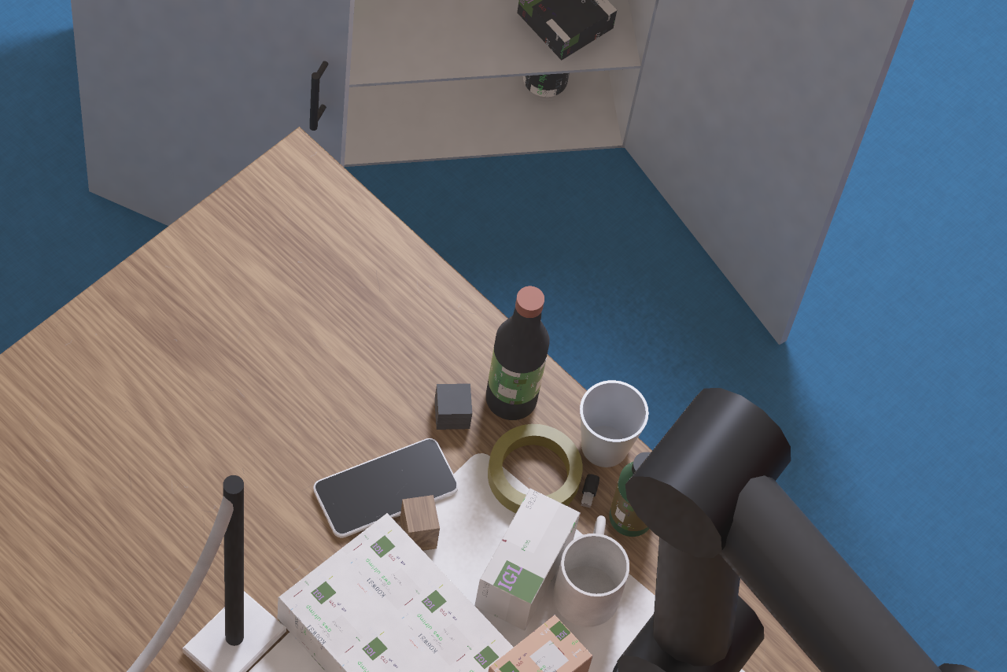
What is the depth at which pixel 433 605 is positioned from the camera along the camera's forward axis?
9.339 feet

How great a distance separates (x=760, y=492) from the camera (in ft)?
7.84

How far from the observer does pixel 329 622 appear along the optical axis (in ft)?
9.27

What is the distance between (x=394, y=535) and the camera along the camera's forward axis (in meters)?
2.88

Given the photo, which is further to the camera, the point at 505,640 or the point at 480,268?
the point at 480,268

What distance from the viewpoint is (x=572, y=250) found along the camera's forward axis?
4.01 m

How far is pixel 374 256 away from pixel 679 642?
2.315 ft

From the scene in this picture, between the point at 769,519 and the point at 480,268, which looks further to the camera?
the point at 480,268

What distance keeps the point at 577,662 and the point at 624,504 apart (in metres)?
0.25

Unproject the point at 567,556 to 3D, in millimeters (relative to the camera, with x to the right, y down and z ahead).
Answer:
(70, 241, 2890)

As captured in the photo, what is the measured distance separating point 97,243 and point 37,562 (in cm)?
112.4

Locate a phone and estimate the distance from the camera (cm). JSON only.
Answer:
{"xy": [384, 486], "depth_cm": 296.6}

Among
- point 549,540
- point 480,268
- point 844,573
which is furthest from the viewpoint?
point 480,268

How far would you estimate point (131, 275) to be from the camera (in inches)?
121.29

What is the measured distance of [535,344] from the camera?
9.507 feet

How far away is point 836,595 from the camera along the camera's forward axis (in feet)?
7.75

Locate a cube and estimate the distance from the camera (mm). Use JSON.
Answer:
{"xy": [453, 406], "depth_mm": 2991}

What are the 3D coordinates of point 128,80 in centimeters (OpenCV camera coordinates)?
(-52.0, -35.4, 367.2)

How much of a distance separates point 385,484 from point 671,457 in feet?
2.13
